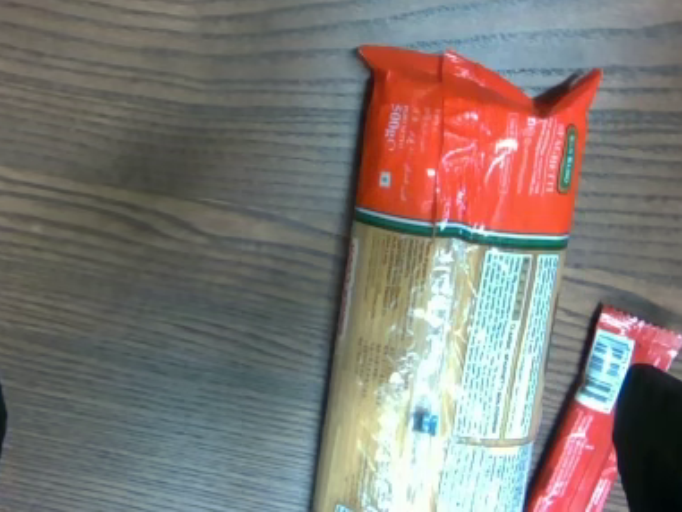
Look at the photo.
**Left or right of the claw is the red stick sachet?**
right

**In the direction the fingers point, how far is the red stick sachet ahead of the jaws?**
3.8 inches

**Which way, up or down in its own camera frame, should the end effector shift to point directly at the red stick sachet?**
down

